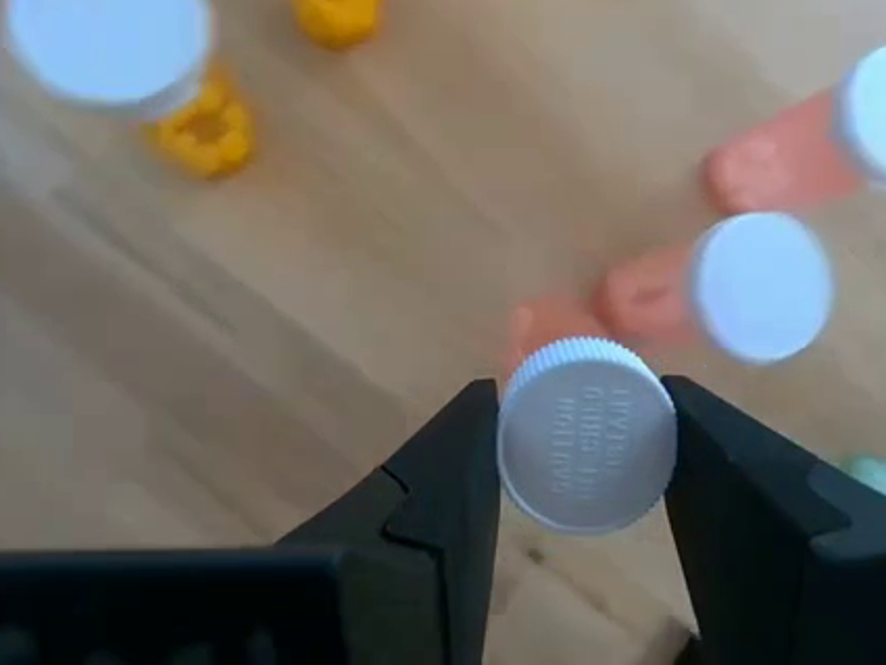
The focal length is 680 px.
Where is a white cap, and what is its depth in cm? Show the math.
Pixel: (586, 426)
Opposite edges: (586, 338), (586, 532)
Apparent size = 532 − 338 = 194 px
Real size ≈ 2.7 cm
Distance from the camera = focal length × real size / apparent size = 680 × 2.7 / 194 = 9.5 cm
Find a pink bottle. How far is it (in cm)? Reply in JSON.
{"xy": [874, 134], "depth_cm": 12.4}
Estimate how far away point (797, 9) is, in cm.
18.2
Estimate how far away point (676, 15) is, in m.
0.174
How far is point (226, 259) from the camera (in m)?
0.155
